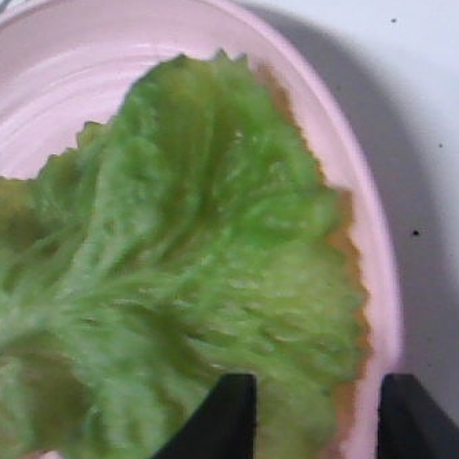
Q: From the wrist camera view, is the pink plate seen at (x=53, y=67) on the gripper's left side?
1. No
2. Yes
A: 2.
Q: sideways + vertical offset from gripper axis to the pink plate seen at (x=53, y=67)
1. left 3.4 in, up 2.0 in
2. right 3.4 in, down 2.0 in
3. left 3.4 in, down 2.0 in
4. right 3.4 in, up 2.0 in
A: 1.
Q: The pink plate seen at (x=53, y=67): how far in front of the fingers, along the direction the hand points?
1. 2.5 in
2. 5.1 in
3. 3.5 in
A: 2.
